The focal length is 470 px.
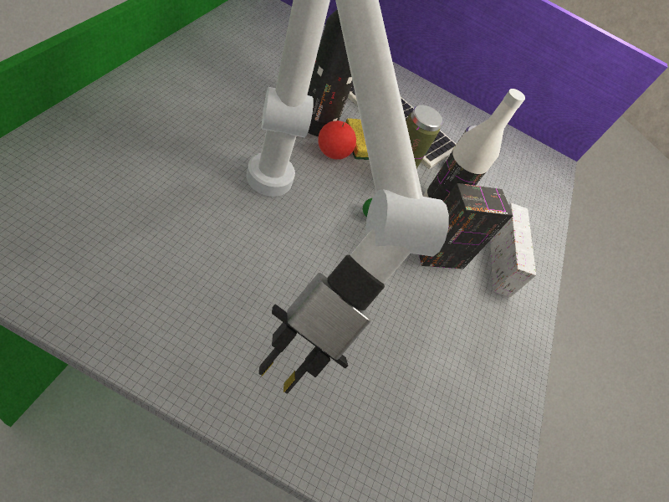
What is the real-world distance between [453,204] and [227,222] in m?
0.40

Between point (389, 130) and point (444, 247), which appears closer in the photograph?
point (389, 130)

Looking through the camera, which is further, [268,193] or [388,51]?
[268,193]

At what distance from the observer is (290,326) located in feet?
1.80

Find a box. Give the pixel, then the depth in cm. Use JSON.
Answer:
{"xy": [469, 224], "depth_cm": 81.5}

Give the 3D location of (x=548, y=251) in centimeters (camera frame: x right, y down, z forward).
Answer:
(47.7, 0.1, 104.8)

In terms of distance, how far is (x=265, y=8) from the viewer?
4.211ft

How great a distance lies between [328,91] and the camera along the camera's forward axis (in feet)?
3.12

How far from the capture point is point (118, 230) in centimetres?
76.5

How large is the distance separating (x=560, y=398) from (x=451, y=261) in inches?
56.62

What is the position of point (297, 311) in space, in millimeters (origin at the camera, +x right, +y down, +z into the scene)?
(-42, 69, 535)

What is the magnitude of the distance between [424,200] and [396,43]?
3.088 ft

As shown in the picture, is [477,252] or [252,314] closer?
[252,314]

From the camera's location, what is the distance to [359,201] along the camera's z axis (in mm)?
965

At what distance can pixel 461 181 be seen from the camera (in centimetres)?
89.9

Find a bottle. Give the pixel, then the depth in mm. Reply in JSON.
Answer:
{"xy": [475, 150], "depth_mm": 848}

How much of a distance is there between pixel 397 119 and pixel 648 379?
2288 mm

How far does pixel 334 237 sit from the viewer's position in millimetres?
890

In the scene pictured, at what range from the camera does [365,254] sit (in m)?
0.54
